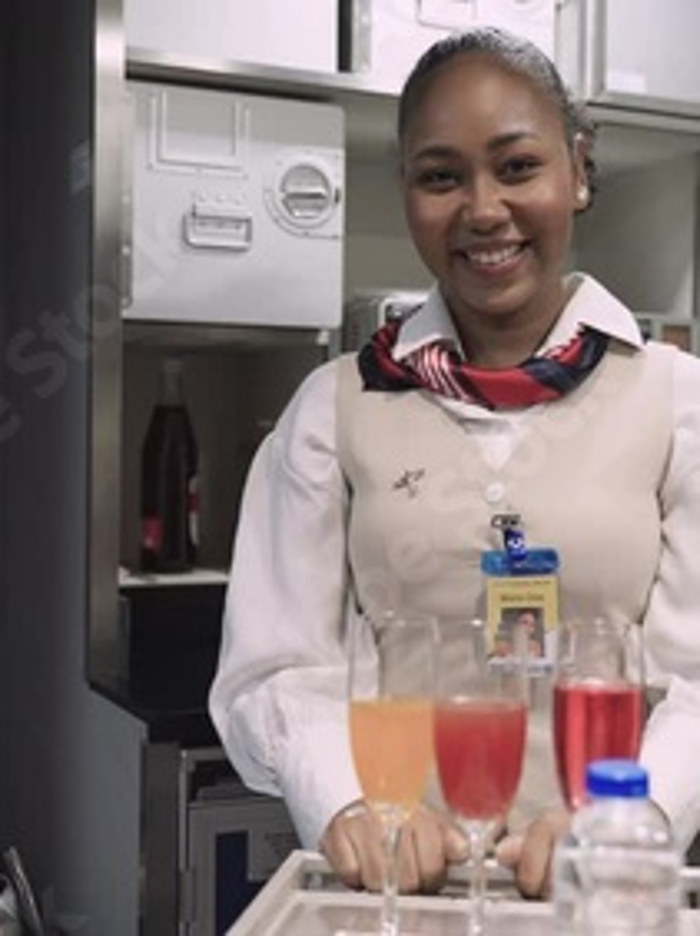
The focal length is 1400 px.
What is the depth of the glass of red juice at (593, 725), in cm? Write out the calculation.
Edges: (581, 618), (581, 805)
Real size ≈ 12.5 cm
Size in pixels = 805 − 618 = 187 px
Depth = focal length × real size / size in pixels = 1400 × 12.5 / 187 = 93.6 cm
